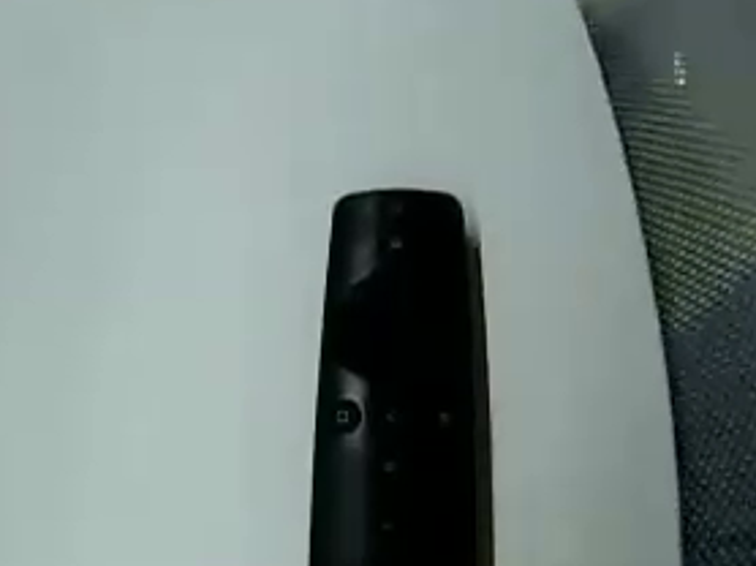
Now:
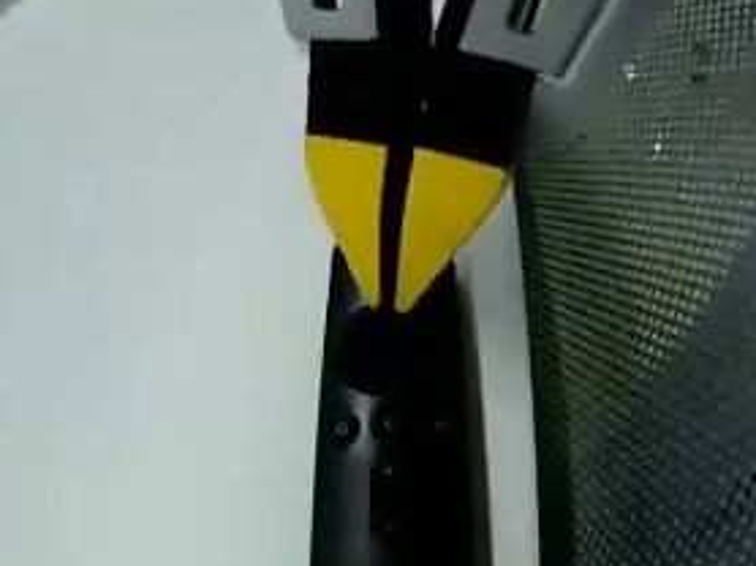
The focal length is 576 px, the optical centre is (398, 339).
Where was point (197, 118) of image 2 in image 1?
[252, 60]
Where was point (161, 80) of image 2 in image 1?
[202, 19]
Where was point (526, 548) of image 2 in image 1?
[657, 525]
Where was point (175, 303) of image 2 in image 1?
[265, 276]
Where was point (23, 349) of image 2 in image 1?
[92, 339]
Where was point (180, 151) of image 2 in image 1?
[240, 98]
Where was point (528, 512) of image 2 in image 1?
[658, 489]
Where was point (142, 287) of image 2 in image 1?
[223, 259]
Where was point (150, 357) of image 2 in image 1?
[246, 341]
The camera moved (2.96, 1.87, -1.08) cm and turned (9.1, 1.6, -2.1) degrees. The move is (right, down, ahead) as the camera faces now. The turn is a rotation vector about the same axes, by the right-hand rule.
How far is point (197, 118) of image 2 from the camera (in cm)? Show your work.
Same point in image 1: (252, 60)
Lens distortion: too large to triangulate
Depth by eye ≈ 24.4 cm
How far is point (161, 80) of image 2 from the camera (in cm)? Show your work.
Same point in image 1: (202, 19)
Lens distortion: too large to triangulate
Depth by eye ≈ 26.7 cm
